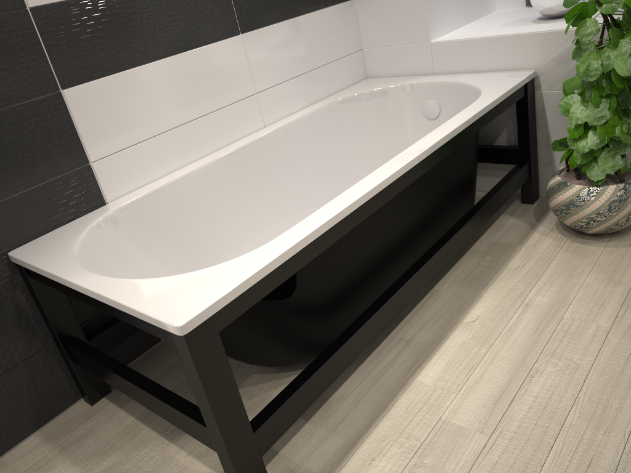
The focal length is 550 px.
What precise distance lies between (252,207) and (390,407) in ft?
3.77

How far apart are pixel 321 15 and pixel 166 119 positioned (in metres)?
1.13

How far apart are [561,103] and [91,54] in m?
1.90

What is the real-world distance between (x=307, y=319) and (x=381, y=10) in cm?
197

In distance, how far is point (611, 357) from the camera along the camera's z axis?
1.78m

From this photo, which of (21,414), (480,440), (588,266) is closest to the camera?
(480,440)

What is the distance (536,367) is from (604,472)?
418 mm

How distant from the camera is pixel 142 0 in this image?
2.14 meters

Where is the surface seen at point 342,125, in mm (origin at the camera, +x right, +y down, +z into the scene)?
(146, -507, 2971)

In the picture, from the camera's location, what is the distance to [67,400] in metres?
2.11

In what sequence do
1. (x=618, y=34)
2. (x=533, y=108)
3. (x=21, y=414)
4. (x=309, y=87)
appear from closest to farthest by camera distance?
(x=21, y=414)
(x=618, y=34)
(x=533, y=108)
(x=309, y=87)

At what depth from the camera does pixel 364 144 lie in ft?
10.0

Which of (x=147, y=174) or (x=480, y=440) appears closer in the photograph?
(x=480, y=440)

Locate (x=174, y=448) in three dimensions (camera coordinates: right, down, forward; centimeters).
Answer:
(-47, 77, 182)

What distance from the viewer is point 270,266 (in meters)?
1.41

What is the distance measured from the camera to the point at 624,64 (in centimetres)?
207

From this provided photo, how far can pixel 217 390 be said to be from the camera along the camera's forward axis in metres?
1.34

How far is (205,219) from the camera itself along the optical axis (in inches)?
92.9

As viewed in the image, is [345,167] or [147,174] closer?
[147,174]

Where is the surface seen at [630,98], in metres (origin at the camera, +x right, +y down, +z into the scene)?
(1.26, -0.48, 2.19)

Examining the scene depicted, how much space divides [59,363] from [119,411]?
0.29 meters

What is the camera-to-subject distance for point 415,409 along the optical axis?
1751 millimetres

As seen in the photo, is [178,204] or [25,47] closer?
[25,47]
